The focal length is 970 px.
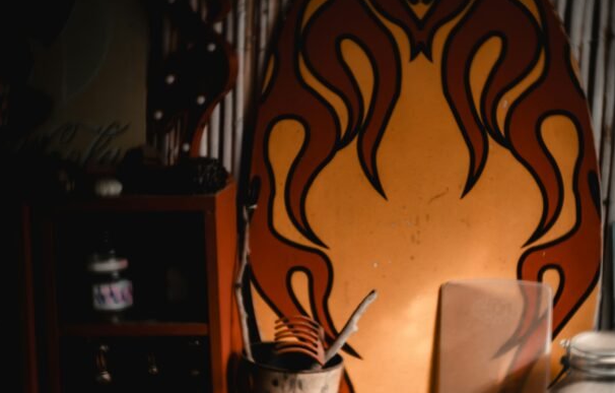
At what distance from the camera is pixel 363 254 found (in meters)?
2.37

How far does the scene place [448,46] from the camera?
7.64ft

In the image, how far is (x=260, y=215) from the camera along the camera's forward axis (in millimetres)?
2390

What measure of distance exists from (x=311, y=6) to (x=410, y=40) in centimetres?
25

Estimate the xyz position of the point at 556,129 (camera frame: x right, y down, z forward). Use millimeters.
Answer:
(604, -163, 2324)

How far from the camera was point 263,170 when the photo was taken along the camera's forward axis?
2379 millimetres

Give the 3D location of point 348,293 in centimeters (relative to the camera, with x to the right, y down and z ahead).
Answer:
(10, 24, 238)

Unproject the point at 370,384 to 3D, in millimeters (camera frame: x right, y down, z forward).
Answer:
(156, 463, 2394)

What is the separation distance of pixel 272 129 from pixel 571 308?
2.80 feet

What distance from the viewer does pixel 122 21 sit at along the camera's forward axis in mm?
2391

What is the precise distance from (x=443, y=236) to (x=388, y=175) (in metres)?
0.20

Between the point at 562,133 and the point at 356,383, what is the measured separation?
793 mm

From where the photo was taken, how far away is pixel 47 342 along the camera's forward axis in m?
2.16

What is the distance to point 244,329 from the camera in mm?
2259

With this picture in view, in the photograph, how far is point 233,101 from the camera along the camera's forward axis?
7.85 ft

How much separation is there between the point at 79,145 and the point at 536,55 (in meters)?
1.13

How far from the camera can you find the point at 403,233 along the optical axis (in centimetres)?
236

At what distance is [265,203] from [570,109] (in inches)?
30.6
